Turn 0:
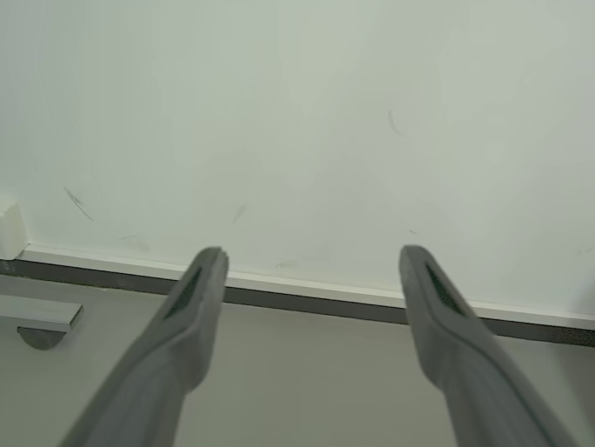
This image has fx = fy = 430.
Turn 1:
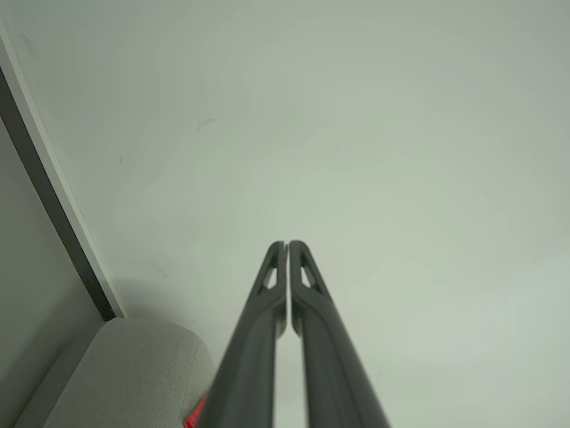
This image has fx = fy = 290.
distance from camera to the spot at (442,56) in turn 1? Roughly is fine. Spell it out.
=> forty-eight centimetres
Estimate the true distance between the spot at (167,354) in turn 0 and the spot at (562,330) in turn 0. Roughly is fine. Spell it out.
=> eighty-eight centimetres
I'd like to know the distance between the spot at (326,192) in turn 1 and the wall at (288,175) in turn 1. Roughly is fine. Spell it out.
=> nine centimetres
